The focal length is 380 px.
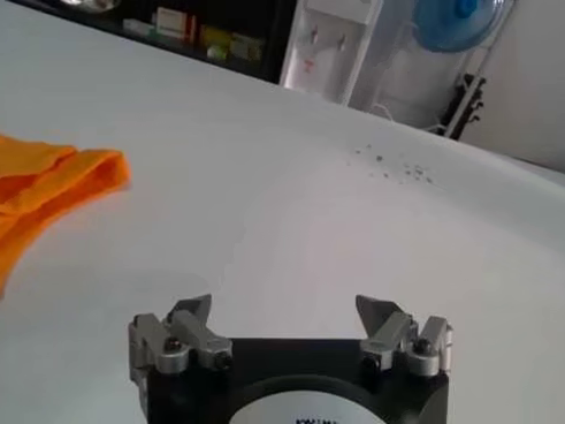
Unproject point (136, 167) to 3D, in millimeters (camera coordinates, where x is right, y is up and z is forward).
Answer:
(-149, 45, 377)

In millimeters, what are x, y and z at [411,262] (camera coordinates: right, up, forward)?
(122, -48, 364)

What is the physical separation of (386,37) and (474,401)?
5.741ft

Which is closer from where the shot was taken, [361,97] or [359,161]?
[359,161]

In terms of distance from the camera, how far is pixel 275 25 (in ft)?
4.966

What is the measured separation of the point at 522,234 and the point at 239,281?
0.355m

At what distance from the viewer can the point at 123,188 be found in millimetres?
347

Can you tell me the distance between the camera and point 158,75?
565 mm

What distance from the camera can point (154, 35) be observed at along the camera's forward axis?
5.657ft

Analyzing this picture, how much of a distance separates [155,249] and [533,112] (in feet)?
6.610

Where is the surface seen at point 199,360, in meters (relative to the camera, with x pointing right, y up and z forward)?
(-0.033, -0.059, 0.149)

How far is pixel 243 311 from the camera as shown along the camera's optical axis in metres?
0.274

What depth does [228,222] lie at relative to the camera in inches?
13.63

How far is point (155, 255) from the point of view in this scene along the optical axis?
0.295m

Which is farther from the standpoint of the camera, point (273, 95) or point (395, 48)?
point (395, 48)

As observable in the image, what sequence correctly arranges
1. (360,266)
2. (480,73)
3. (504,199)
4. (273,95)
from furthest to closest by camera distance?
(480,73), (273,95), (504,199), (360,266)

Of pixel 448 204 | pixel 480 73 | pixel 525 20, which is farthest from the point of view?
pixel 525 20

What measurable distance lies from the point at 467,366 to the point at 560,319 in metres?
0.135

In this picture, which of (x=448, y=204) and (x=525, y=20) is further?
(x=525, y=20)

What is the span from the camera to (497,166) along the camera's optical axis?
0.591 m

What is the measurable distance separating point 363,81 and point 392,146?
4.682ft

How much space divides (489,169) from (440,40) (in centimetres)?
98.6

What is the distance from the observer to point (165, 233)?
316 millimetres
